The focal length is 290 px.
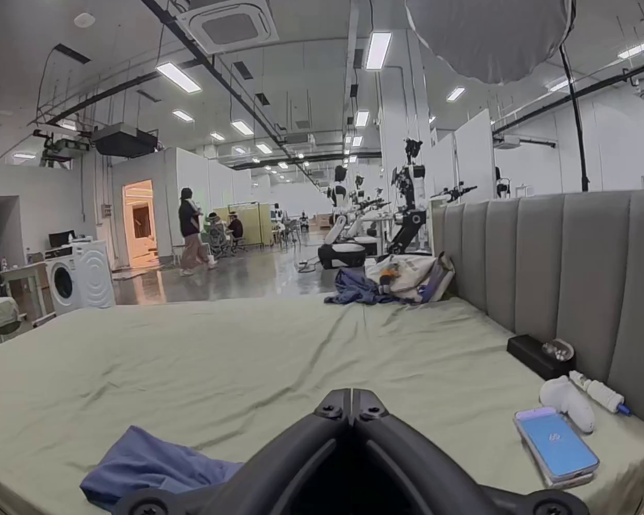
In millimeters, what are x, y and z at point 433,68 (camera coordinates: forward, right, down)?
(6092, 2653, -4801)

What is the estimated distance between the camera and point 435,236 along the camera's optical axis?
3.876ft

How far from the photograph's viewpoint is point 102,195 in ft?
21.668

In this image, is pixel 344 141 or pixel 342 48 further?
pixel 344 141

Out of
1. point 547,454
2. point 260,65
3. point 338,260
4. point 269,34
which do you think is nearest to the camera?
point 547,454

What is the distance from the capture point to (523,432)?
0.998ft

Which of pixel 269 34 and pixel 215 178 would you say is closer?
pixel 269 34

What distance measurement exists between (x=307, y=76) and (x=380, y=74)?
216.1 centimetres

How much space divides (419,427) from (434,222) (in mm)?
955

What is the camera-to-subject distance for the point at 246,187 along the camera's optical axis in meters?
8.091

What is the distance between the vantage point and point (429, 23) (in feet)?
3.421

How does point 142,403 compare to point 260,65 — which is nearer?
point 142,403

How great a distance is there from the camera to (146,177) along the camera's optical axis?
688.9 cm

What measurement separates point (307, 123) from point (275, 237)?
12.143 feet

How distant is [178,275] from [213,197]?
10.676ft

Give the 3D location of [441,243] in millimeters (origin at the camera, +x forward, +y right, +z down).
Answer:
(1119, 478, -62)

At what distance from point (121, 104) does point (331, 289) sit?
7325 mm

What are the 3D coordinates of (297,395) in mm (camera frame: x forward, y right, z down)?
(515, -50, 258)

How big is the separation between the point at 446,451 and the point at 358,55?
7.438 meters

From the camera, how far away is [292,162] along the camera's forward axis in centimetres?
784.8

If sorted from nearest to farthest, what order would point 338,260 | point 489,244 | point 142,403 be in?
point 142,403
point 489,244
point 338,260

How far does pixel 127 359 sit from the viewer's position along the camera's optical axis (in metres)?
0.688

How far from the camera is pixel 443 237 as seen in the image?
1.094 meters
